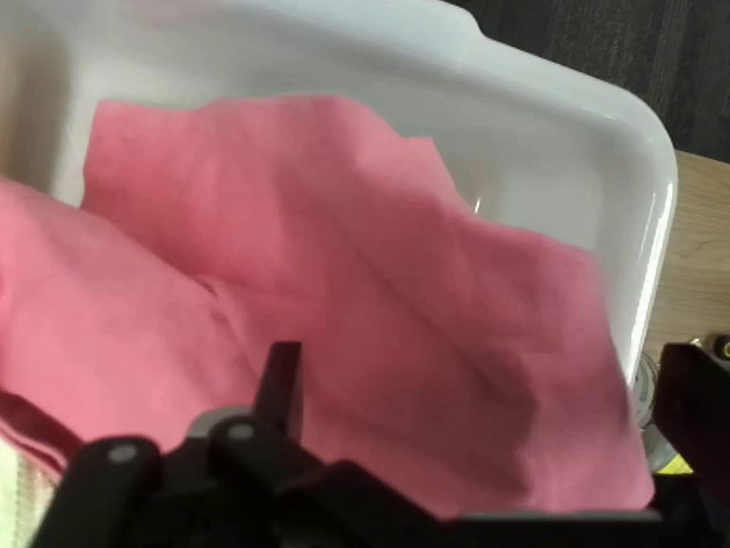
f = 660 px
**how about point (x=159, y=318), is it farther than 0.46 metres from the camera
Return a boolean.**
false

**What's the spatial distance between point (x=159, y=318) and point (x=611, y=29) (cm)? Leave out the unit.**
150.6

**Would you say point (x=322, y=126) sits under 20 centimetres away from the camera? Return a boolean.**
true

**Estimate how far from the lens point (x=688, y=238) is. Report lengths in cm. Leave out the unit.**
69.8

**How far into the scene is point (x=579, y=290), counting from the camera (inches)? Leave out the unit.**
5.6

